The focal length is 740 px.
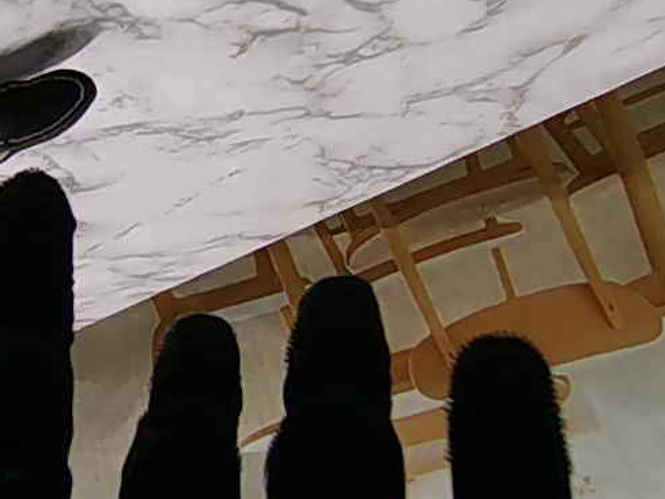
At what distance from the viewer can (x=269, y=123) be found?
0.331 meters

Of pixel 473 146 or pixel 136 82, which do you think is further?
pixel 473 146

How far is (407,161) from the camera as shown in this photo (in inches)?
17.57

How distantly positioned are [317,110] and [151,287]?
24.3 cm

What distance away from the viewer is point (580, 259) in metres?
0.630

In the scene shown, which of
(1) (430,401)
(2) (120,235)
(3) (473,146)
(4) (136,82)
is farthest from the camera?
(1) (430,401)

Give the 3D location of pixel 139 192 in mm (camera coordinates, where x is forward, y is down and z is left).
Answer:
(354, -28, 94)

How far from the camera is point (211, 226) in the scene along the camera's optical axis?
0.443m

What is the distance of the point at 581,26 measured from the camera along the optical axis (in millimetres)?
353

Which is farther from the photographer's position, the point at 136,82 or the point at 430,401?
the point at 430,401

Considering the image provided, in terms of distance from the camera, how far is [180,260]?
491 millimetres

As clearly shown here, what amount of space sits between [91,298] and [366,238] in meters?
0.255

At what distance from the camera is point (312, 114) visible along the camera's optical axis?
0.341m

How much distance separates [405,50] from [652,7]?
4.60 inches

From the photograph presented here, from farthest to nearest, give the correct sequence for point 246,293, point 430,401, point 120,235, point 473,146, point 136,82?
point 246,293
point 430,401
point 473,146
point 120,235
point 136,82

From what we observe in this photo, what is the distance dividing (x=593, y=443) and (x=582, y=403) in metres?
0.029

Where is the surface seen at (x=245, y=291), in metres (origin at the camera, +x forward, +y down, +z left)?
(0.684, 0.039, 0.081)

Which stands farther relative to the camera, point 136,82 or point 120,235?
point 120,235

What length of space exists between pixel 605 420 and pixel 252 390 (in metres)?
0.268

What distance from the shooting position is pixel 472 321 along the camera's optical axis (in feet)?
2.086

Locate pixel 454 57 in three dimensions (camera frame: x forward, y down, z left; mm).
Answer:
(337, -82, -50)

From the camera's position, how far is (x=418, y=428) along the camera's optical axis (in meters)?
0.623

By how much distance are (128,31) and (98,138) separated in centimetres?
7.1
